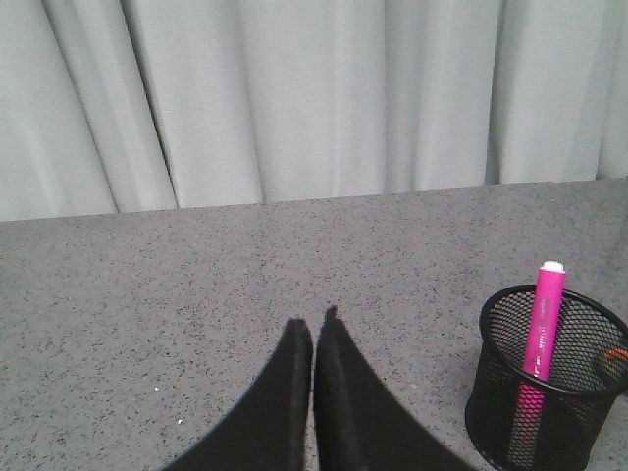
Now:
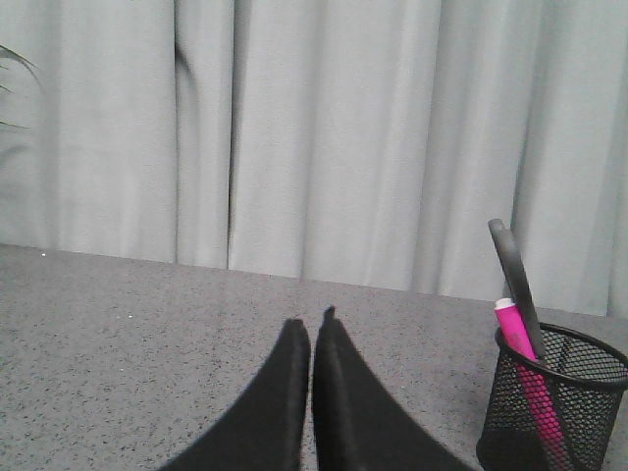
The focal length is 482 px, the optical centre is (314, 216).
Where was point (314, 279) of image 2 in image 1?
[277, 200]
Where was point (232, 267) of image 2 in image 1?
[182, 205]
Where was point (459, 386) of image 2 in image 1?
[446, 332]
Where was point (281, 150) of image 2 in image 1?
[203, 63]
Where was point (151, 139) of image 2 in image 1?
[35, 78]
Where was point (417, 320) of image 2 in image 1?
[395, 238]
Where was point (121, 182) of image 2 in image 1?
[18, 135]
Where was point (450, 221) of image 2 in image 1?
[422, 109]
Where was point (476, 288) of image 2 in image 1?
[456, 177]
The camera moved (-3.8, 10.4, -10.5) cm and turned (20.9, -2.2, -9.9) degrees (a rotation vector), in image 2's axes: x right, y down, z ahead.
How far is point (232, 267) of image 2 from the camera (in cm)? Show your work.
In image 1: (182, 205)
Lens distortion: small
Corrected for the turn = (182, 205) rotated by (-20.9, 2.2, 9.9) degrees = (184, 363)
Disparity in y = 363 − 267 = 96 px
Pixels from centre = 363 − 216 = 147 px
Depth = (focal length × move down − pixels from centre × move ahead) ÷ disparity = (482 × 10.4 − 147 × (-10.5)) ÷ 96 = (5012.8 − (-1543.5)) ÷ 96 = 6556.3 ÷ 96 = 68.3 cm
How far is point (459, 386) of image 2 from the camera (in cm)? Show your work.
In image 1: (446, 332)
Lens distortion: small
Corrected for the turn = (446, 332) rotated by (-20.9, 2.2, 9.9) degrees = (450, 578)
Disparity in y = 578 − 386 = 192 px
Pixels from centre = 578 − 216 = 362 px
Depth = (focal length × move down − pixels from centre × move ahead) ÷ disparity = (482 × 10.4 − 362 × (-10.5)) ÷ 192 = (5012.8 − (-3801)) ÷ 192 = 8813.8 ÷ 192 = 45.9 cm
